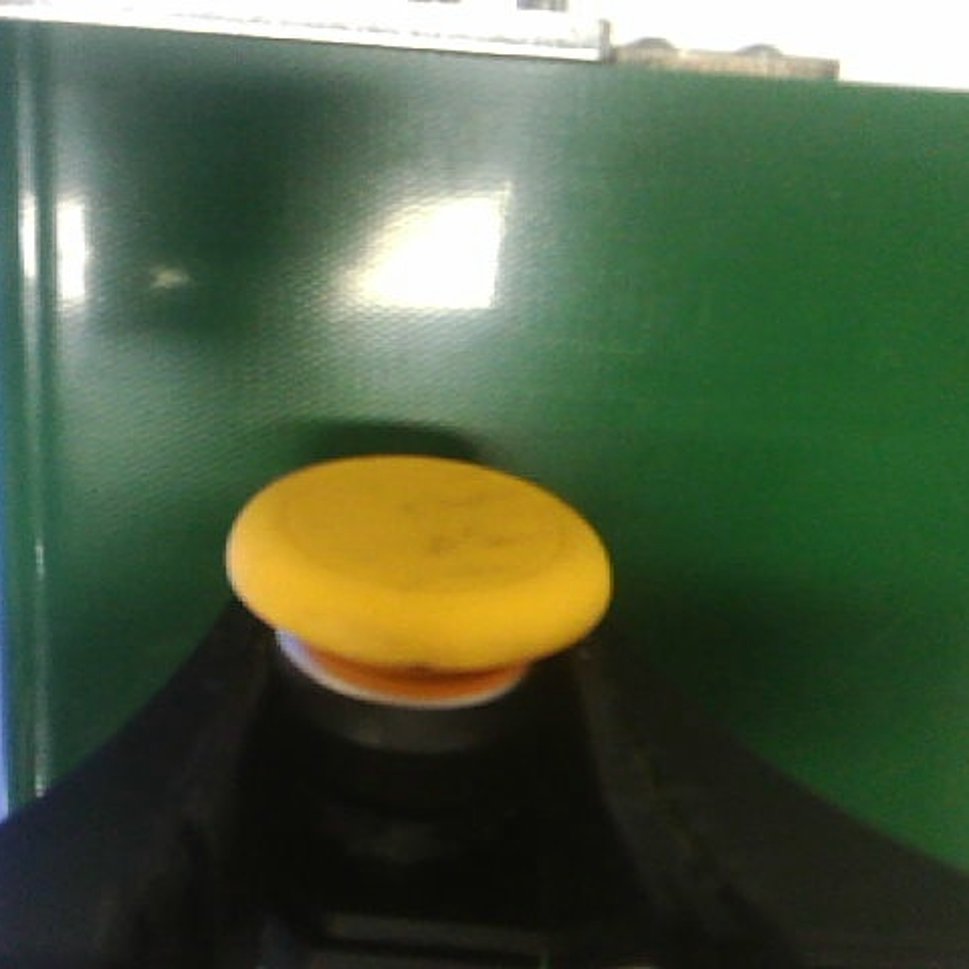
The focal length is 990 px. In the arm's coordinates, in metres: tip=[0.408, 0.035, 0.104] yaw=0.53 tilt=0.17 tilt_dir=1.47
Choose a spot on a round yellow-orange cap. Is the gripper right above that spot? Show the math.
Round yellow-orange cap: at (392, 560)
Where the gripper would land: (405, 727)
Gap right in the picture ~ -0.003 m
Gap up in the picture ~ 0.024 m
Picture right, in the arm's axes = (cos(yaw), sin(yaw)) = (cos(0.53), sin(0.53)) = (0.863, 0.506)
Picture up, in the arm's axes = (-sin(yaw), cos(yaw)) = (-0.506, 0.863)
Move = gap right * picture right + gap up * picture up = -0.003 * (0.863, 0.506) + 0.024 * (-0.506, 0.863) = (-0.015, 0.019) m
New position = tip + move = (0.408, 0.035) + (-0.015, 0.019) = (0.393, 0.054) m
Length of the move = sqrt((-0.015)**2 + 0.019**2) = 0.024 m
Lined up (within 0.02 m)? 0.024 >= 0.02, so no
